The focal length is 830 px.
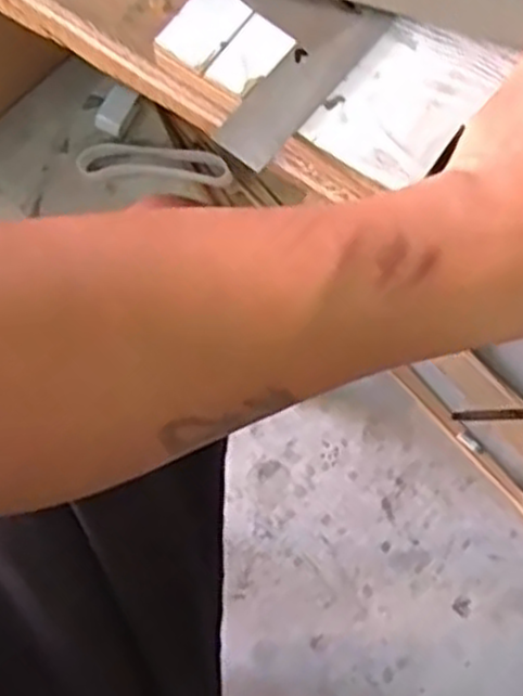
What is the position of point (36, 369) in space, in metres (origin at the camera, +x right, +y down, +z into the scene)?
(-0.066, 0.006, 0.245)

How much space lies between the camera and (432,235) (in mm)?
257

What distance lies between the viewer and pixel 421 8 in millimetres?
329

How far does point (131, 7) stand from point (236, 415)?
19.1 centimetres

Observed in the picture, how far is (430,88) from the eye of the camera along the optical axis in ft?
1.06

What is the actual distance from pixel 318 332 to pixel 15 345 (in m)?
0.09

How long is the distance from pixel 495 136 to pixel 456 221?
0.04 meters

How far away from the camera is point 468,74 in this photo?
0.33 metres

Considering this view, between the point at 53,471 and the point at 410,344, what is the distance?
121mm

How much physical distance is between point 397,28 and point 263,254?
13.0 cm

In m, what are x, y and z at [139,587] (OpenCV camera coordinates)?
(-0.071, 0.138, 0.502)

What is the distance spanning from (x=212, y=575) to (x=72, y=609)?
0.09 meters

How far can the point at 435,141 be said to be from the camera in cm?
31.8

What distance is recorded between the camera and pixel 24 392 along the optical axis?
247 millimetres

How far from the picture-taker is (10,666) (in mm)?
469

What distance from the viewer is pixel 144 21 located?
34.9cm

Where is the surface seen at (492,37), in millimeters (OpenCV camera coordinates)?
(94, -126, 328)

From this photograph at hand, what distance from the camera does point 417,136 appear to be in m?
0.32
